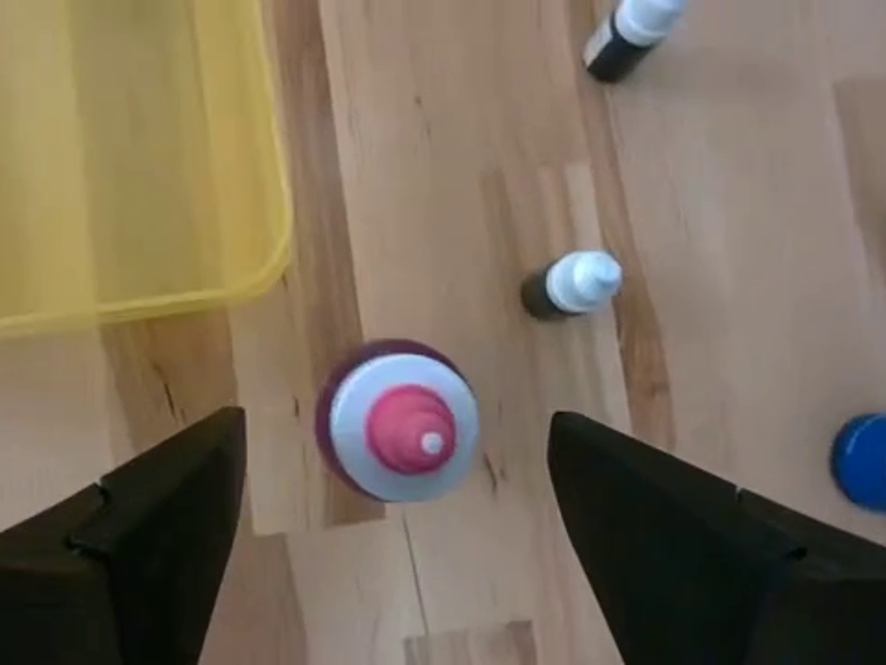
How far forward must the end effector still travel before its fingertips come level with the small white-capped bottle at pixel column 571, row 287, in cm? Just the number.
6.8
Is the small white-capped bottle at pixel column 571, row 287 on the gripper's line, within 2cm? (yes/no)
No
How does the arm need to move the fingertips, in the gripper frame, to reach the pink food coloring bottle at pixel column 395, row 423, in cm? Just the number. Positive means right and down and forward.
[-0.3, -0.7, -0.6]
